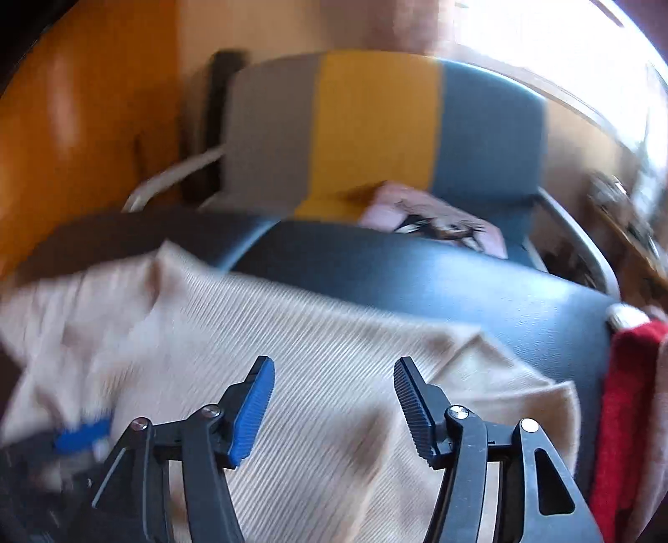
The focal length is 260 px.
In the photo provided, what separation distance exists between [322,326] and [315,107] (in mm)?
752

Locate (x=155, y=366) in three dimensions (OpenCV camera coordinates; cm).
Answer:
(-13.3, 5.6, 15.4)

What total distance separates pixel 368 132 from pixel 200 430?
78.8 centimetres

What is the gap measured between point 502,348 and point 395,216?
484 millimetres

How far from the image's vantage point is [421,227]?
578 millimetres

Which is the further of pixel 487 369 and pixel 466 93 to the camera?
pixel 466 93

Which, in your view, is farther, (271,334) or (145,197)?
(145,197)

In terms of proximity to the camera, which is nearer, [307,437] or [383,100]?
[307,437]

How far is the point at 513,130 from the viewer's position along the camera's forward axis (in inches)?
19.47

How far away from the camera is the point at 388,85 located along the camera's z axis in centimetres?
55.1

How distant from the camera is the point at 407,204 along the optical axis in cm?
65.4

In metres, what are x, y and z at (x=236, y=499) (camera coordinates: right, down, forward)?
(-0.053, 0.114, 0.100)

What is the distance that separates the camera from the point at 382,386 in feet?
0.517

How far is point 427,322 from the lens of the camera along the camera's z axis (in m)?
0.198

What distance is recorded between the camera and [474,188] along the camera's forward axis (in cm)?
63.1

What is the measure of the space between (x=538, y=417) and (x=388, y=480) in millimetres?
119

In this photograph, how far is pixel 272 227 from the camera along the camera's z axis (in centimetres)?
31.8

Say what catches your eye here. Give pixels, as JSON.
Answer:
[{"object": "red garment", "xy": [622, 409]}]
